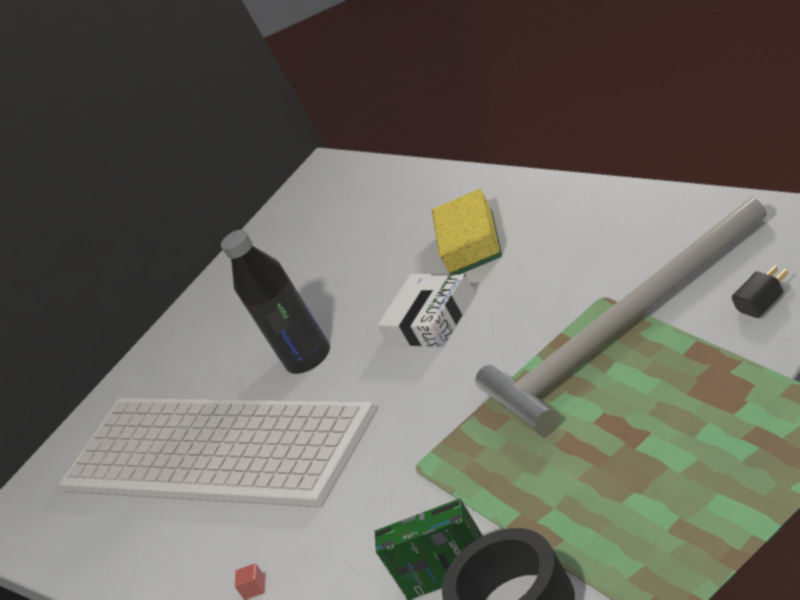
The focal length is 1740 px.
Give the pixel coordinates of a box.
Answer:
(425, 546)

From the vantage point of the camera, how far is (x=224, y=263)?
2.121 m

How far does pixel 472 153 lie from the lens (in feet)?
10.789

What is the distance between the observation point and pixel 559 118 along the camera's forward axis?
127.89 inches

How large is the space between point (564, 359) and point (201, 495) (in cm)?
40.4

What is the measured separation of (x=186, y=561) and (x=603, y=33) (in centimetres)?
195.7

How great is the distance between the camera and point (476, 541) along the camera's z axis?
1495 millimetres

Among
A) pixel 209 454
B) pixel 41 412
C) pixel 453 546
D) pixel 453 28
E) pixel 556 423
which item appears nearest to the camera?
pixel 453 546

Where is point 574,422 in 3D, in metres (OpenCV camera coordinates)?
(0.163, 0.114, 1.626)

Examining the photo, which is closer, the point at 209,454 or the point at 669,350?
the point at 669,350

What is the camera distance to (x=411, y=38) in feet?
12.291

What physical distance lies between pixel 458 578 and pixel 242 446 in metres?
0.395

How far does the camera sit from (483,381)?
66.62 inches

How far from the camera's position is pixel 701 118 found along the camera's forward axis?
3048 millimetres

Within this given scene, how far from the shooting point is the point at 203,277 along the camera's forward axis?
83.39 inches

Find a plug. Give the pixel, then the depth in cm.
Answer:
(759, 293), 161.8 cm

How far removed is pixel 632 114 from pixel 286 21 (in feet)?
3.845

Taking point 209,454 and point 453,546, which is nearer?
point 453,546

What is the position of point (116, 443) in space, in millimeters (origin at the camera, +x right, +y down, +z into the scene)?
(-309, 157, 1900)
